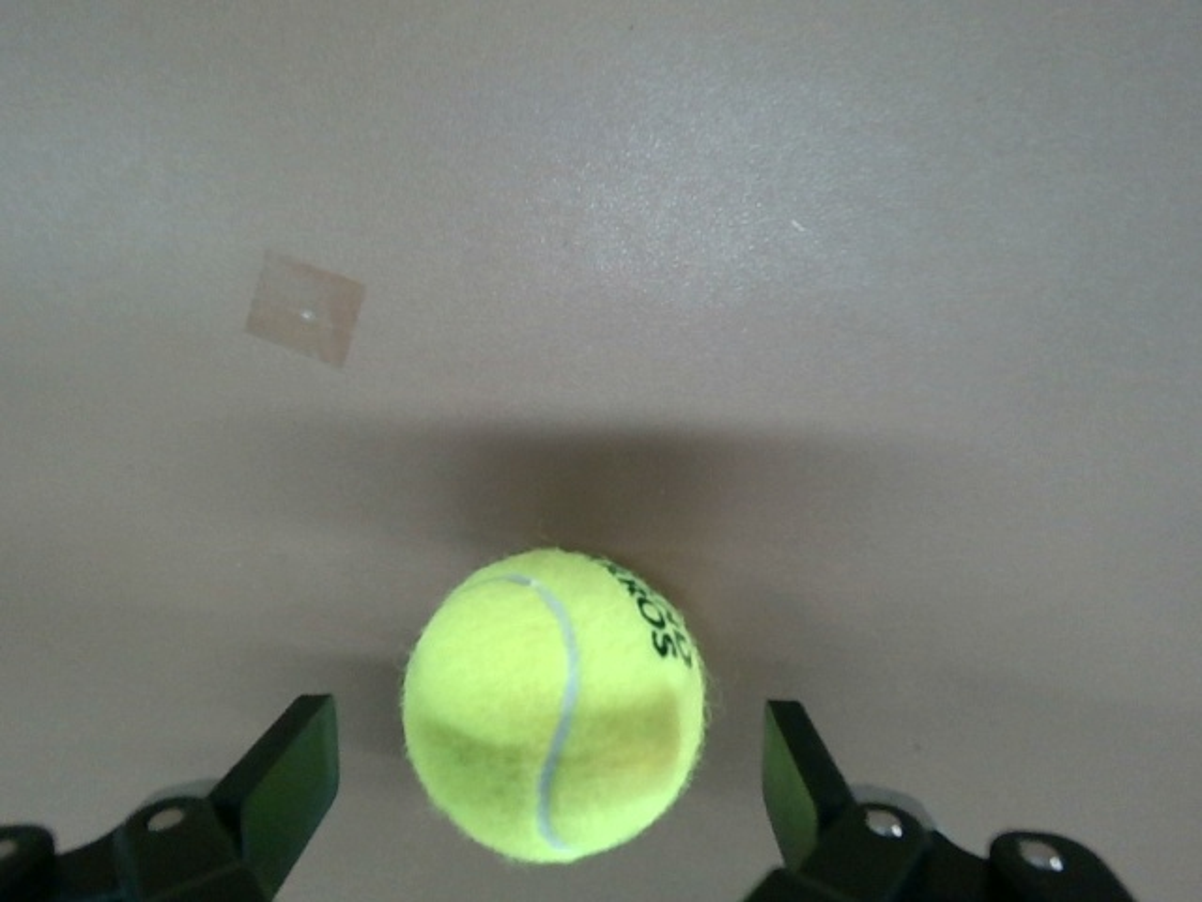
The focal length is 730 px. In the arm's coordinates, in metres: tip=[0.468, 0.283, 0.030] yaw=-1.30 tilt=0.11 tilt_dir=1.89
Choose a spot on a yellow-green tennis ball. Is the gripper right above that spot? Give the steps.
Yellow-green tennis ball: pixel (553, 703)
Going straight down, the gripper lands at: (557, 718)
Error right in the image ~ 0.002 m
Error up in the image ~ 0.011 m
Image right, in the arm's axes = (cos(yaw), sin(yaw)) = (cos(-1.30), sin(-1.30)) = (0.267, -0.964)
Image up, in the arm's axes = (-sin(yaw), cos(yaw)) = (0.964, 0.267)
Move = error right * image right + error up * image up = 0.002 * (0.267, -0.964) + 0.011 * (0.964, 0.267) = (0.011, 0.001) m
New position = tip + move = (0.468, 0.283) + (0.011, 0.001) = (0.479, 0.284) m
Distance to move = sqrt(0.011**2 + 0.001**2) = 0.011 m
Lined up (within 0.02 m)? 0.011 < 0.02, so yes
